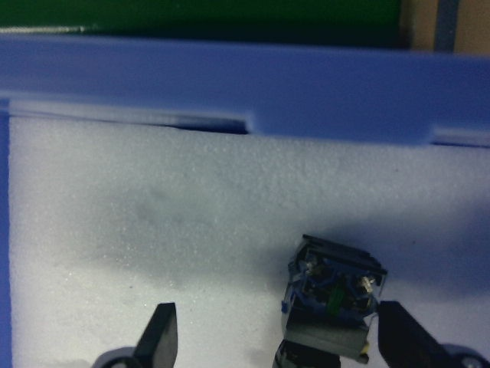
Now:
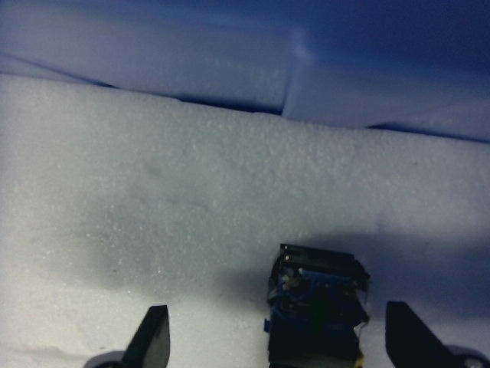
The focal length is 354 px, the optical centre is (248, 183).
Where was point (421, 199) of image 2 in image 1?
[404, 202]
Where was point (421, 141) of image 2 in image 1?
[400, 149]
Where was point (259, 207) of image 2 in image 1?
[256, 220]
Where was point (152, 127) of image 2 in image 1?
[154, 155]
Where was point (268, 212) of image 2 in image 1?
[265, 224]
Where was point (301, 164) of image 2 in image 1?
[291, 178]
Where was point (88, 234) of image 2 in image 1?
[104, 256]
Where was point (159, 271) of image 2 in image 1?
[171, 285]
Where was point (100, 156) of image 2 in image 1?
[110, 184]
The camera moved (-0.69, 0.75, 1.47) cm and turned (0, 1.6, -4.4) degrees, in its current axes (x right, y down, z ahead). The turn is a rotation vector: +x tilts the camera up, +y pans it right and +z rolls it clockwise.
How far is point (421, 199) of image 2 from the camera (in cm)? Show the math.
In image 1: (404, 202)
Lens distortion: small
Without the rotation = (404, 202) rotated by (0, -1.6, 4.4) degrees = (390, 213)
Disparity in x = 390 − 421 = -31 px
Pixels from centre = 390 − 248 = 142 px
Depth = (focal length × move right − pixels from centre × move ahead) ÷ disparity = (354 × (-0.69) − 142 × 1.47) ÷ (-31) = (-244.26 − 208.74) ÷ (-31) = -453 ÷ (-31) = 14.6 cm
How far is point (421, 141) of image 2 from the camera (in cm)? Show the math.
In image 1: (400, 149)
Lens distortion: small
Without the rotation = (400, 149) rotated by (0, -1.6, 4.4) degrees = (391, 161)
Disparity in x = 391 − 421 = -30 px
Pixels from centre = 391 − 248 = 143 px
Depth = (focal length × move right − pixels from centre × move ahead) ÷ disparity = (354 × (-0.69) − 143 × 1.47) ÷ (-30) = (-244.26 − 210.21) ÷ (-30) = -454.47 ÷ (-30) = 15.1 cm
